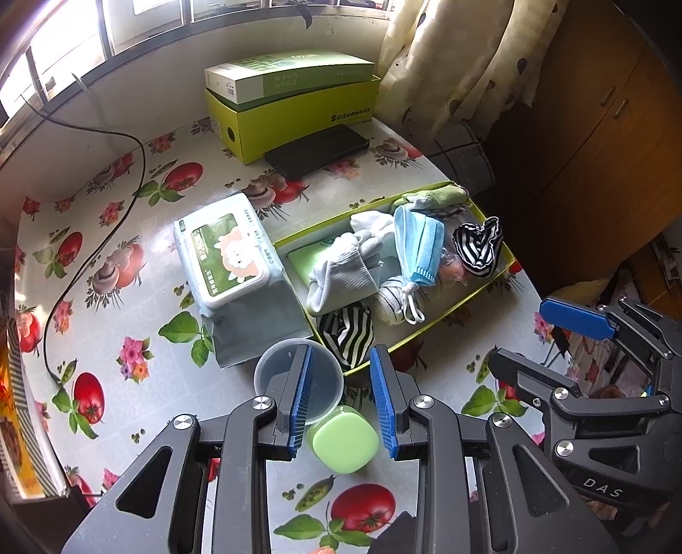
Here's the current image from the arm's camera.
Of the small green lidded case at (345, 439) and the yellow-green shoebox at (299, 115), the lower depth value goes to the small green lidded case.
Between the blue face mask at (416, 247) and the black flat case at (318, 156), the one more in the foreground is the blue face mask.
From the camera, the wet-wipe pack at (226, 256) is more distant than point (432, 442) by 15.9 cm.
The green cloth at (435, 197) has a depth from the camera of 29.7 cm.
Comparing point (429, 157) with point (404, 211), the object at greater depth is point (429, 157).
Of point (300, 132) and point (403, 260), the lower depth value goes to point (403, 260).
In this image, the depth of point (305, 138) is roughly 38.4 cm.
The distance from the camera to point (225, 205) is 24.9 cm.
